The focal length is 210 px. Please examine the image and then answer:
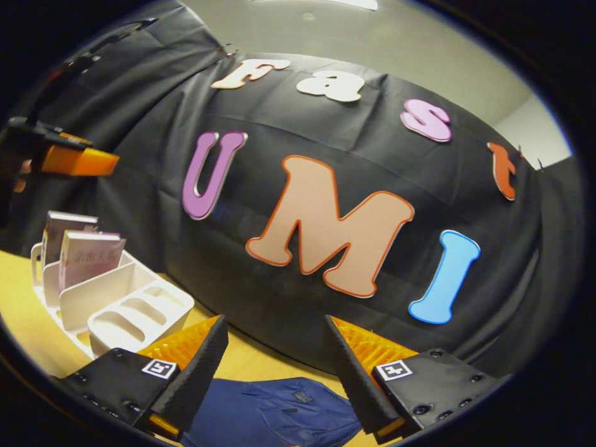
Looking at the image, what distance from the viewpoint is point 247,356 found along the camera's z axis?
45.0cm

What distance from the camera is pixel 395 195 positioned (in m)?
0.45

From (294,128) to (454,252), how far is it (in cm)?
58.8

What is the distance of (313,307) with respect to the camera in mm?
468

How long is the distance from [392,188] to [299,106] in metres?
0.38

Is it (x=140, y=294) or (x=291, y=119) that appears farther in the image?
(x=291, y=119)

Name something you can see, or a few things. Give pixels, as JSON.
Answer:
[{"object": "dark blue schoolbag", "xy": [269, 413]}, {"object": "yellow table", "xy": [21, 314]}]

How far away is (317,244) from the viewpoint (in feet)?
1.52

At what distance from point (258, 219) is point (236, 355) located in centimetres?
44.2

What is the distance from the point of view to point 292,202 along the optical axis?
0.49 metres

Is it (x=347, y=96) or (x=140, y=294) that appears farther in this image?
(x=347, y=96)

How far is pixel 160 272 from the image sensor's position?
0.69 metres

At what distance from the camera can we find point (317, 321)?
467 mm

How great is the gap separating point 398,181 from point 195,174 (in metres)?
0.57

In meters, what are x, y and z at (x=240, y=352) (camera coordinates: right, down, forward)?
(-0.159, 0.423, 0.455)

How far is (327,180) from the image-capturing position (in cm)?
48.1

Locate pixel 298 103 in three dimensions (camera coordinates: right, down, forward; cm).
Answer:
(1.0, -42.0, 52.2)

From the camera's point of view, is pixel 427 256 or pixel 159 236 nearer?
pixel 427 256
